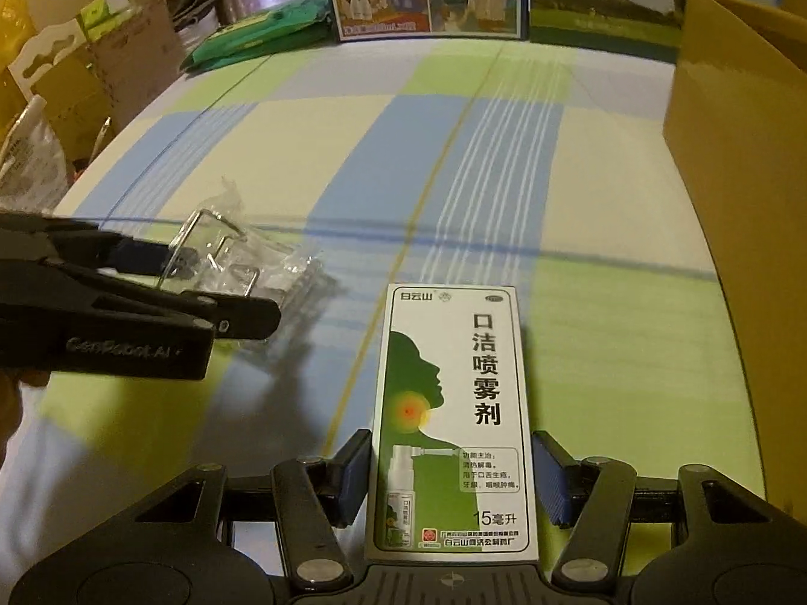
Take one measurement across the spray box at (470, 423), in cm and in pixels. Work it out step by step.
True size ≈ 4.8 cm
Edge pixels: (373, 422), (528, 425)
Apparent size = √((528 − 373)² + (425 − 422)²) = 155 px
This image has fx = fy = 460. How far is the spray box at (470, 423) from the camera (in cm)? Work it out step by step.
Distance from the camera = focal length × true size ÷ apparent size = 460 × 4.8 ÷ 155 = 14.2 cm
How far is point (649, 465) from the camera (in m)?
0.17
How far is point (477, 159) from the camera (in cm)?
29.5
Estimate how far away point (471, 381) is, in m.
0.15
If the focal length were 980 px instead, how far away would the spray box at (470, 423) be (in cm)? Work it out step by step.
Distance from the camera = focal length × true size ÷ apparent size = 980 × 4.8 ÷ 155 = 30.3 cm
